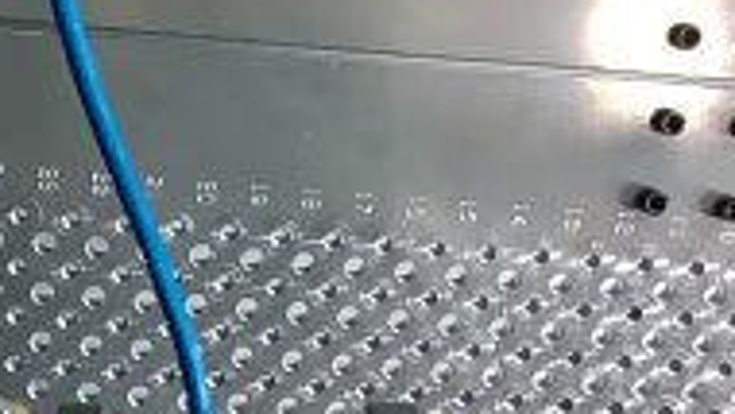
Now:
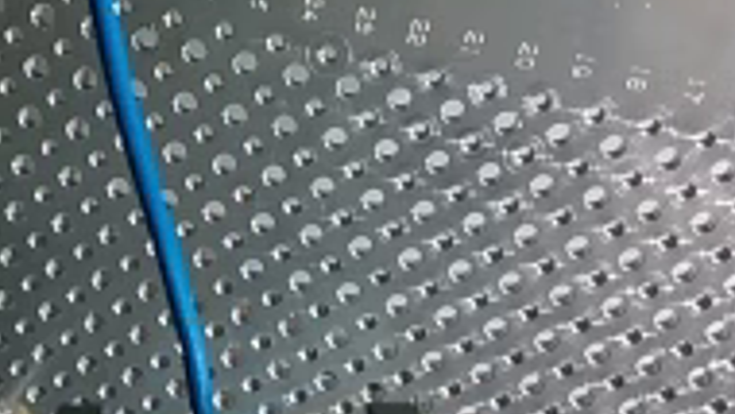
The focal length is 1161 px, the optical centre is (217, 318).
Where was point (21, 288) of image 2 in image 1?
out of view
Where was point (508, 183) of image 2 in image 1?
[215, 312]
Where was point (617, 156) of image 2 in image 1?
[309, 272]
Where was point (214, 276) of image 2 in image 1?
out of view
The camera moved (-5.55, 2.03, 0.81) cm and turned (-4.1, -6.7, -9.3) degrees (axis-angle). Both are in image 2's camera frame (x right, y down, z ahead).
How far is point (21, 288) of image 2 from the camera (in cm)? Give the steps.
In image 1: out of view, so can't triangulate
Estimated depth: about 49.0 cm
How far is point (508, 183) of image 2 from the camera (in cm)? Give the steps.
In image 1: (215, 312)
Lens distortion: small
Corrected for the turn = (215, 312) rotated by (4.1, 6.7, 9.3) degrees = (359, 240)
Parallax in x = 359 - 508 = -149 px
Pixels from centre = 359 - 217 = 142 px
Depth = (focal length * move right - pixels from centre * move ahead) / parallax = (1161 * (-5.55) - 142 * 0.81) / (-149) = (-6443.55 - 115.02) / (-149) = -6558.57 / (-149) = 44.0 cm
